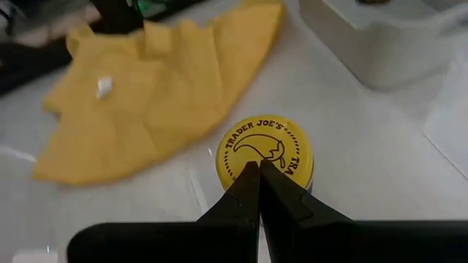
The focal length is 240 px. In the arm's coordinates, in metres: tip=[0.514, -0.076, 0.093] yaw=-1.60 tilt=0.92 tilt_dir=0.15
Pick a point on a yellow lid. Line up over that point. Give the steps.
Yellow lid: pixel (265, 137)
Going straight down, the gripper lands at: (278, 216)
Offset right in the image ≈ 0.002 m
Offset up in the image ≈ 0.021 m
Image right, in the arm's axes = (cos(yaw), sin(yaw)) = (cos(-1.60), sin(-1.60)) = (-0.029, -1.000)
Image up, in the arm's axes = (-sin(yaw), cos(yaw)) = (1.000, -0.029)
Move = offset right * image right + offset up * image up = 0.002 * (-0.029, -1.000) + 0.021 * (1.000, -0.029) = (0.021, -0.003) m
New position = tip + move = (0.514, -0.076) + (0.021, -0.003) = (0.535, -0.079) m
Length of the move = sqrt(0.021^2 + (-0.003)^2) = 0.021 m
Lined up already (within 0.02 m)? 0.021 >= 0.02, so no
